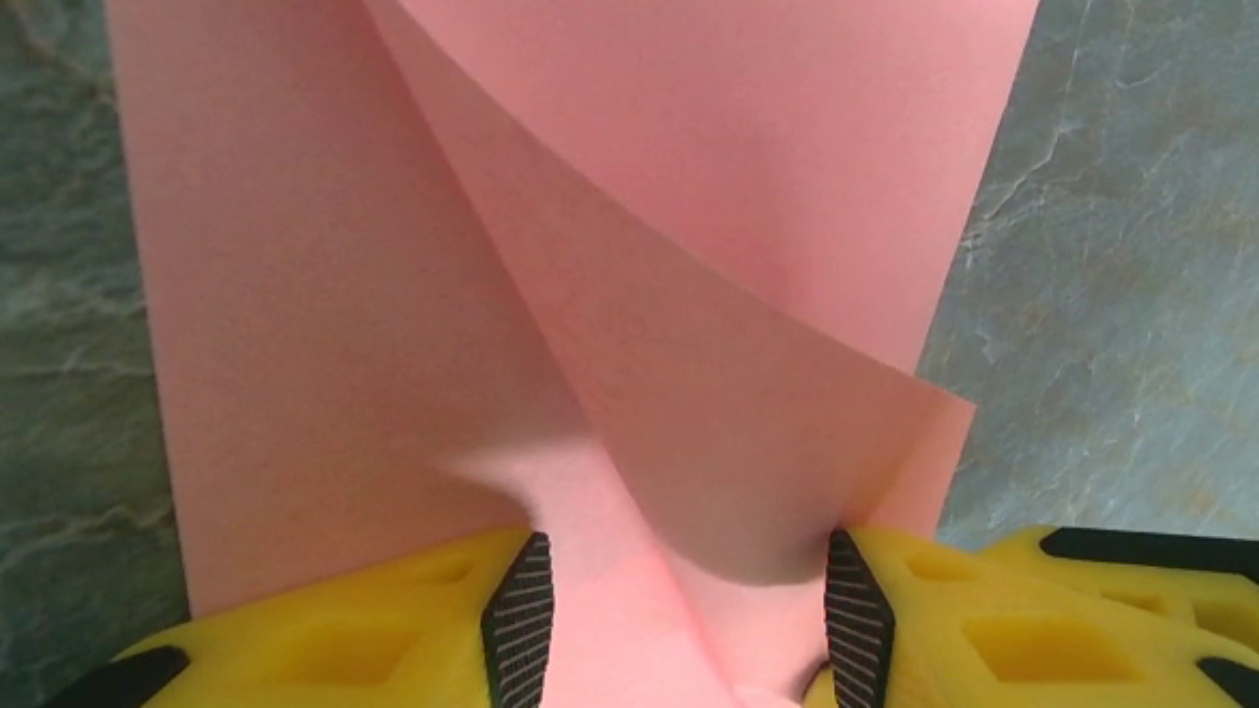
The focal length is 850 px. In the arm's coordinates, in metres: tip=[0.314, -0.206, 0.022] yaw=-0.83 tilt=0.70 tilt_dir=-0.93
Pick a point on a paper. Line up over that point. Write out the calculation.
Paper: pixel (644, 56)
Going straight down, the gripper lands at: (642, 520)
Offset right in the image ≈ 0.004 m
Offset up in the image ≈ 0.055 m
Image right, in the arm's axes = (cos(yaw), sin(yaw)) = (cos(-0.83), sin(-0.83)) = (0.675, -0.738)
Image up, in the arm's axes = (-sin(yaw), cos(yaw)) = (0.738, 0.675)
Move = offset right × image right + offset up × image up = 0.004 × (0.675, -0.738) + 0.055 × (0.738, 0.675) = (0.043, 0.034) m
Target = tip + move = (0.314, -0.206) + (0.043, 0.034) = (0.357, -0.172) m
Distance to move = √(0.043² + 0.034²) = 0.055 m
Lined up already (within 0.02 m)? 0.055 ≥ 0.02, so no
